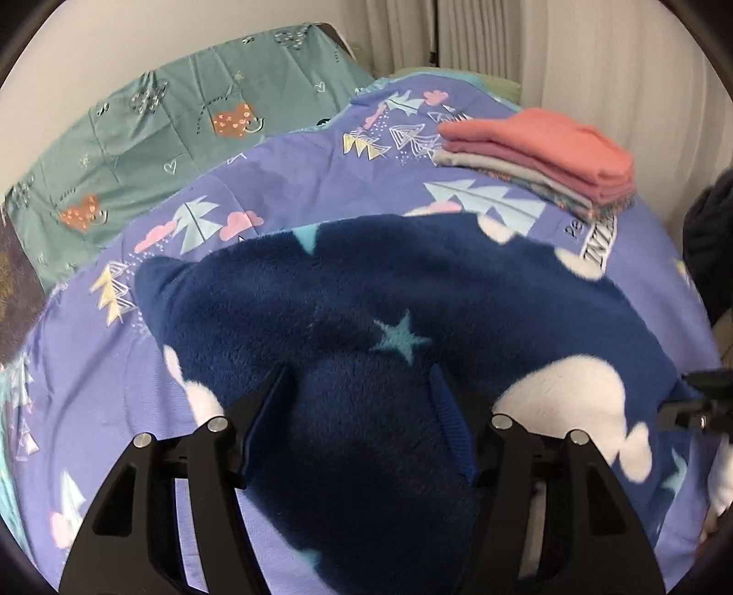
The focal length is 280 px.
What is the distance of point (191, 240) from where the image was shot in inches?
15.82

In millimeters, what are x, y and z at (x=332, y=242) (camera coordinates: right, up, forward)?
(-16, 29, 143)

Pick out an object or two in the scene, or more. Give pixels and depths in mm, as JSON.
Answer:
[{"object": "teal sheet", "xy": [174, 124], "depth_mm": 609}, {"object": "dark blue fleece garment", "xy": [412, 311], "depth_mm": 123}]

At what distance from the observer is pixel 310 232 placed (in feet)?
0.48

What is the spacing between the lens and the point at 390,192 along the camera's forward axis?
351 millimetres

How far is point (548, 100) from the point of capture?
0.62m

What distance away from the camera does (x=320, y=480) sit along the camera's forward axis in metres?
0.08

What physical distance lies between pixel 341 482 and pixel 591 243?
1.068 ft

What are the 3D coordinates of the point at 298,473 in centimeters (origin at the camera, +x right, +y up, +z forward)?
(-2.3, -6.2, 8.4)

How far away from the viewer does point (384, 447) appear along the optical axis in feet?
0.29

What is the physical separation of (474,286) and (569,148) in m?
0.25

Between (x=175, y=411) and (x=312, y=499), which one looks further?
(x=175, y=411)

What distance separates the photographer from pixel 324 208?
0.48 m

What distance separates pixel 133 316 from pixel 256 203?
0.30 metres

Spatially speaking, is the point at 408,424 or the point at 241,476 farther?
the point at 408,424

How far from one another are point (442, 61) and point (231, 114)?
34.08 inches

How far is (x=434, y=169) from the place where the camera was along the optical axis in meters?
0.41

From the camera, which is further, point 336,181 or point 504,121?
point 336,181
